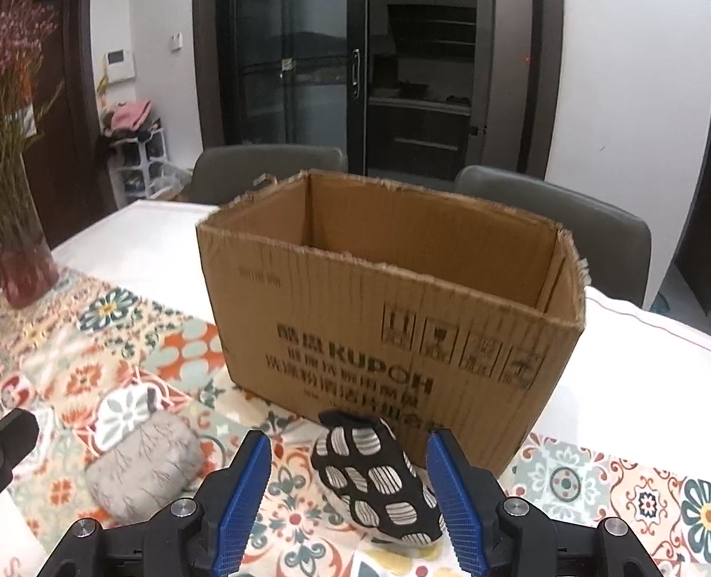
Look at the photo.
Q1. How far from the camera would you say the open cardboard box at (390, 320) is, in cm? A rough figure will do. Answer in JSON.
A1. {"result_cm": 18}

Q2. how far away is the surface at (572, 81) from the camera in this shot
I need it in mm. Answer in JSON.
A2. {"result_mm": 886}

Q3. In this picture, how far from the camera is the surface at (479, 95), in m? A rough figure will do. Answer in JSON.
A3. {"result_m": 1.26}

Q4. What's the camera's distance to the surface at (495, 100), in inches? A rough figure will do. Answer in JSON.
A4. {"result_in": 48}

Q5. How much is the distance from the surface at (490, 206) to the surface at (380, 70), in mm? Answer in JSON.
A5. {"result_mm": 3545}

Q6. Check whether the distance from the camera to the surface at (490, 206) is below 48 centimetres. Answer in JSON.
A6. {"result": true}

